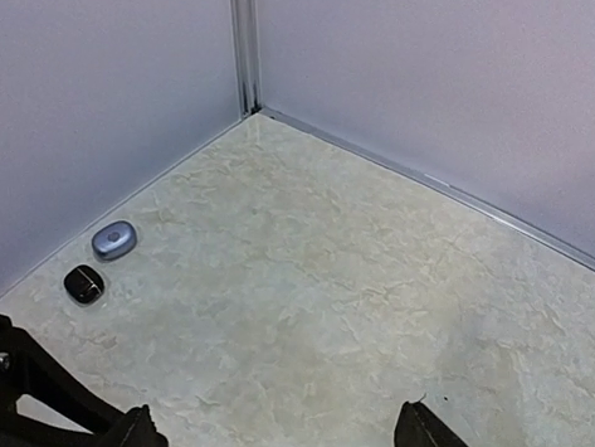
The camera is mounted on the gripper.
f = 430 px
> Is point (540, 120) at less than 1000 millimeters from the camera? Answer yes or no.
Yes
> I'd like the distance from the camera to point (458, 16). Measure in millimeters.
Approx. 482 millimeters
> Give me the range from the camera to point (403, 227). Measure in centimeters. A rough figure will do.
Approx. 58 centimeters
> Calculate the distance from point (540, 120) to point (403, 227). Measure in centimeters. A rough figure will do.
Approx. 24 centimeters
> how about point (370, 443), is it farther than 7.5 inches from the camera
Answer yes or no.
Yes
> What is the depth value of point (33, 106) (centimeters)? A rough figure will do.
Approx. 47 centimeters
